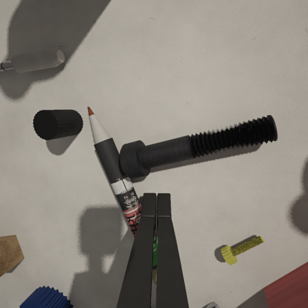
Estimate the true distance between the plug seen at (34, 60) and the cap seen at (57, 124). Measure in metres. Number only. 0.054
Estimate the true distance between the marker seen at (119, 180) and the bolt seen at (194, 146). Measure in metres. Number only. 0.059
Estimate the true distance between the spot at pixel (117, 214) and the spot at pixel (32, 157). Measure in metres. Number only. 0.090
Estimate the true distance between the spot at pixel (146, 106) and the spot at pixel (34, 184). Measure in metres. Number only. 0.127
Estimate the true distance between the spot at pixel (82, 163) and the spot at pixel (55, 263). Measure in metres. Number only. 0.108
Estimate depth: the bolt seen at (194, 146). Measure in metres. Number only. 0.131
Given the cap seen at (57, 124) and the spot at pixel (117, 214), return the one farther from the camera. spot at pixel (117, 214)
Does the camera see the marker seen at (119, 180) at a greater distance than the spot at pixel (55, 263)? No
